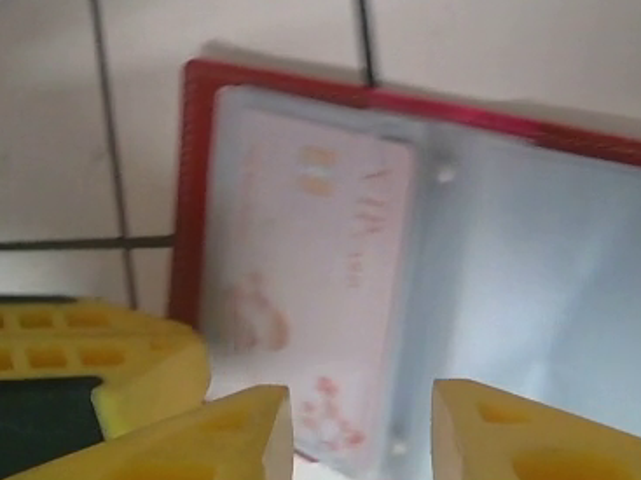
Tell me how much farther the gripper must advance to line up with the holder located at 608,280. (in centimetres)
5.2 centimetres.

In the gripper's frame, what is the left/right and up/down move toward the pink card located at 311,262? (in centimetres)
Left by 1.1 centimetres, then down by 3.0 centimetres.

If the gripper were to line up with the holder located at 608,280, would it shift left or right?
Right.

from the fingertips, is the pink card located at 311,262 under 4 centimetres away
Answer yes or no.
No.

